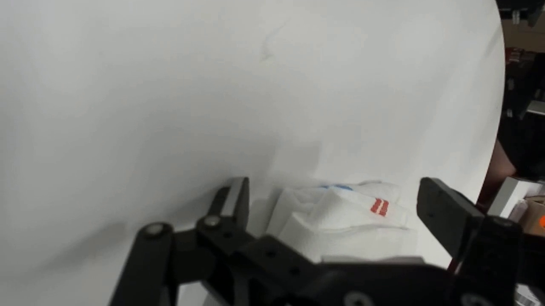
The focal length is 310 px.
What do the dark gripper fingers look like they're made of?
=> They look like black plastic or metal held together with screws.
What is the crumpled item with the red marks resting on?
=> A smooth white surface
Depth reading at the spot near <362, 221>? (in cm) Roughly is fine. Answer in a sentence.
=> The spot near <362, 221> sits about 18 centimetres away.
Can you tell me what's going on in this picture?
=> A black robot gripper is positioned over a crumpled white item with red marks on a white surface, with some clutter off to the right.
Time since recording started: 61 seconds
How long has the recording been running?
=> The recording has been running for 61 seconds.
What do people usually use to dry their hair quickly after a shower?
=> A hair dryer
